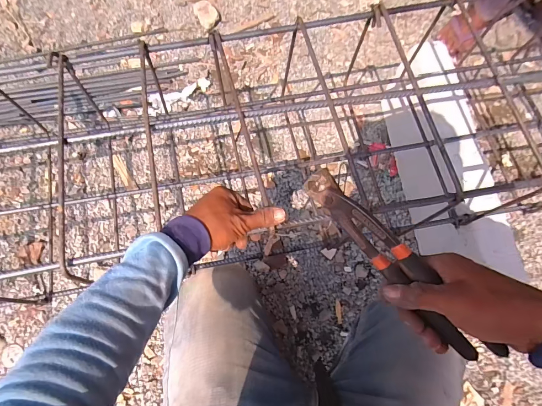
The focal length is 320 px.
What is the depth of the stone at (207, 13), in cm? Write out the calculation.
Edges: (199, 0), (214, 27)
True size ≈ 9.5 cm
Size in pixels = sqrt((214 - 199)^2 + (27 - 0)^2) = 31 px
Distance from the camera = focal length * true size / size in pixels = 320 * 9.5 / 31 = 98.1 cm
